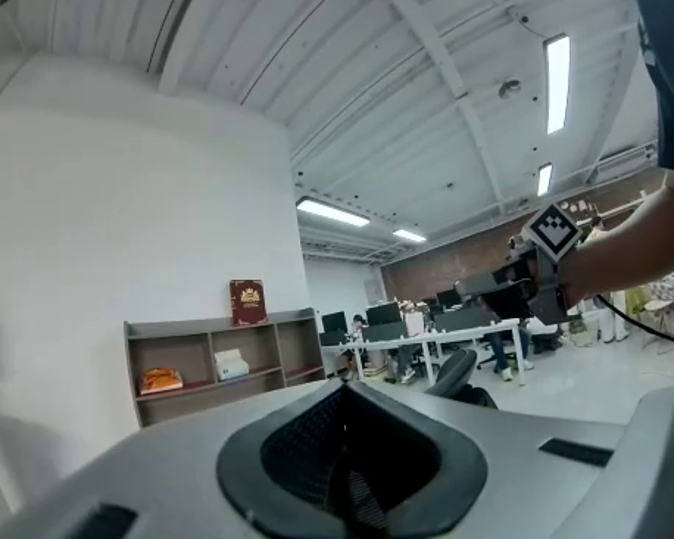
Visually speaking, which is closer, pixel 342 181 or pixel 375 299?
pixel 342 181

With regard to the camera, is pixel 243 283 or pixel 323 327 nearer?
pixel 243 283

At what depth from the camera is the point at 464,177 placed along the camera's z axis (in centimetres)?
303.9

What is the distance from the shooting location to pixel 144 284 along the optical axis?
0.766 metres

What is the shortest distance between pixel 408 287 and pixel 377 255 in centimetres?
120.2

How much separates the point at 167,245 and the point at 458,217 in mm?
5214

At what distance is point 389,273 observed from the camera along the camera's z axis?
19.963 ft

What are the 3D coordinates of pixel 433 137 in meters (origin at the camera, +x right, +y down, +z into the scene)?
(1.072, -1.480, 2.160)

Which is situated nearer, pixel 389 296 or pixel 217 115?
pixel 217 115

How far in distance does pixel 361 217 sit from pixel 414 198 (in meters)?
1.297

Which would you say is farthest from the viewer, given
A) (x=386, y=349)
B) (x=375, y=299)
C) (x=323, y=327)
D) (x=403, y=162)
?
(x=375, y=299)

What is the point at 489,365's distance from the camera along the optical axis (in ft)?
9.622

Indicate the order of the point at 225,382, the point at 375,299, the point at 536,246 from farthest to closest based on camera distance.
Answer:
the point at 375,299 → the point at 225,382 → the point at 536,246

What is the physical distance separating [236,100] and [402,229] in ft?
11.008

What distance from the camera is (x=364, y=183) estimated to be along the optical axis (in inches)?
114.80

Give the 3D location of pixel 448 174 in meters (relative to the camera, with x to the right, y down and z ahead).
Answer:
(1.636, -1.410, 2.936)

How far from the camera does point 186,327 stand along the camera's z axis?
83.9 cm

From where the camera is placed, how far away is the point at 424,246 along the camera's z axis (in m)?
5.486

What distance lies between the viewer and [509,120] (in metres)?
1.857

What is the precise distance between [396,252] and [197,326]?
5.549m

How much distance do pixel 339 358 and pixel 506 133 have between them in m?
4.937

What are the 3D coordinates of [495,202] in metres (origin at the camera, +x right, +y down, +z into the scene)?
(3.339, -1.427, 4.009)

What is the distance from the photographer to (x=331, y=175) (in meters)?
2.652
